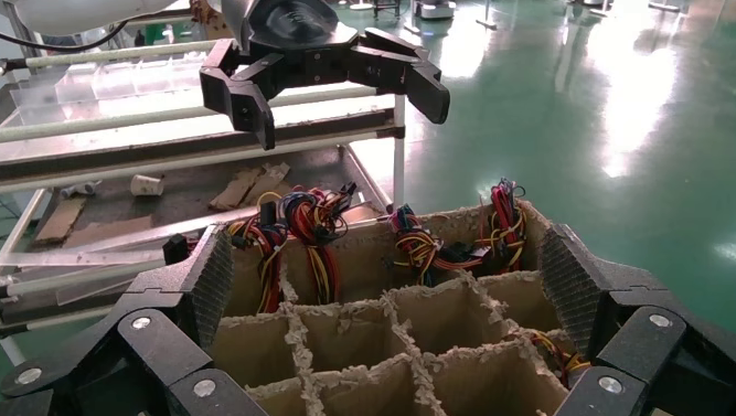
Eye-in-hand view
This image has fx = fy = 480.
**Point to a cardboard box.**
(x=391, y=318)

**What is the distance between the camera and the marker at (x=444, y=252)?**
marker not found

